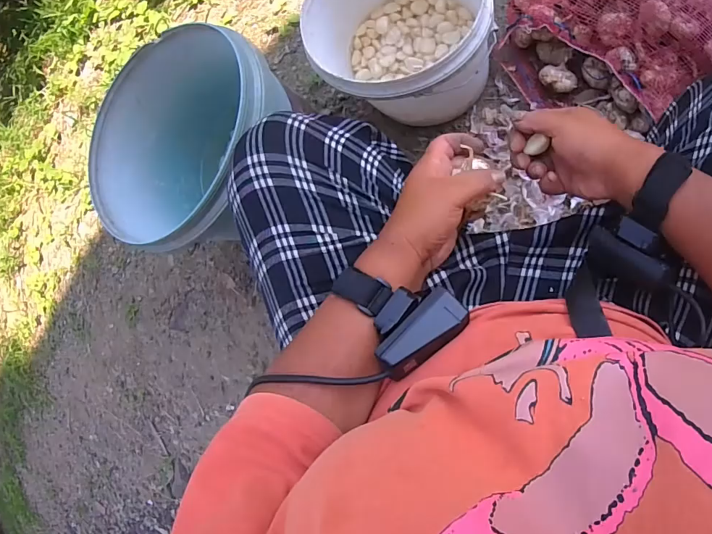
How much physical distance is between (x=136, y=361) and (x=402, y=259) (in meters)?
0.934

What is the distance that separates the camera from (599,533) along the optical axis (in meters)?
0.139

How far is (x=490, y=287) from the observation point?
0.387 m

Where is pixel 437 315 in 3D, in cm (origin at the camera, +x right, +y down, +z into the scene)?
(5.6, 3.4, 30.2)

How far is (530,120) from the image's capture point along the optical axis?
333mm

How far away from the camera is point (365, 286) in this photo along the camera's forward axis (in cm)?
32.2

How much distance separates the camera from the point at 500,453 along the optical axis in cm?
18.9

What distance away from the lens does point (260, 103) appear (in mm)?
496

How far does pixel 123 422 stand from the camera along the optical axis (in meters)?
1.048

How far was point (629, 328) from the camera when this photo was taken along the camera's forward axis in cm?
26.4

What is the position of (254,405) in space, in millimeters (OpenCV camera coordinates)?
(-73, 93, 294)

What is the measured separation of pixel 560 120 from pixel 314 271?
23.2 cm

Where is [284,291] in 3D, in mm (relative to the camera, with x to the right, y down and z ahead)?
(-62, 20, 380)

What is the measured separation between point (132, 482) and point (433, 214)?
3.927 feet

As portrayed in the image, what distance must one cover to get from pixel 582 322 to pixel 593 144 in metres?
0.137

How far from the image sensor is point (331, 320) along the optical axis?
1.056 feet

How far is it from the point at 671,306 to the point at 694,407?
0.564 feet

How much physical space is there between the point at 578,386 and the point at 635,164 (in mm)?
186
